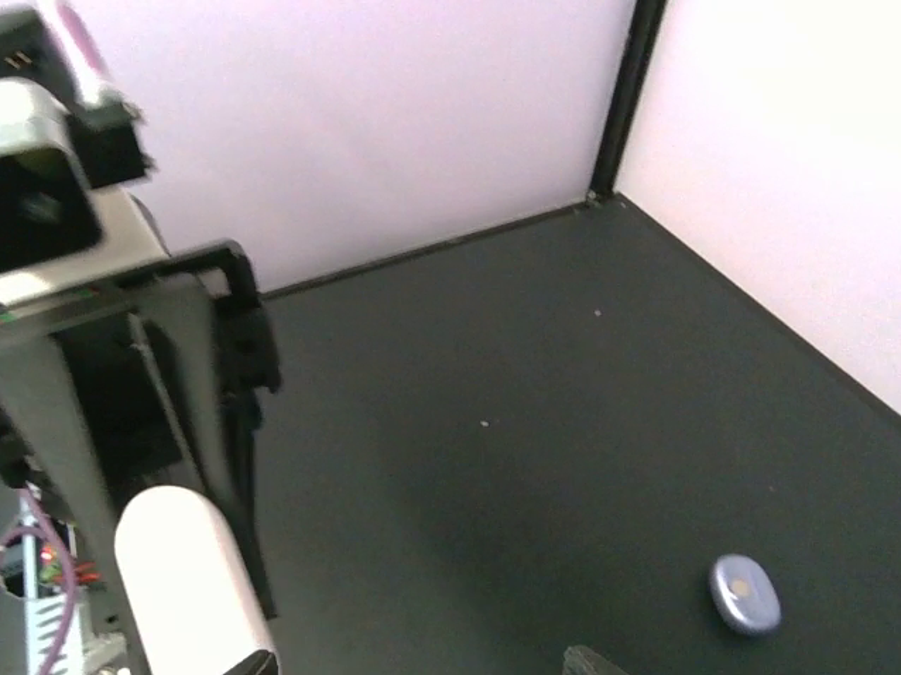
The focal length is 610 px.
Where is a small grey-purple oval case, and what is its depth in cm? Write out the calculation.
Location: (743, 589)
Endpoints: (717, 609), (771, 582)
Span in the image = √((771 - 717)² + (609 - 582)²) = 60 px
Actual span ≈ 5.0 cm
Depth = focal length × actual span / span in the image = 610 × 5.0 / 60 = 50.8 cm
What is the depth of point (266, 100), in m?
0.66
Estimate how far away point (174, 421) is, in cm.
16.7
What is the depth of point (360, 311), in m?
0.75
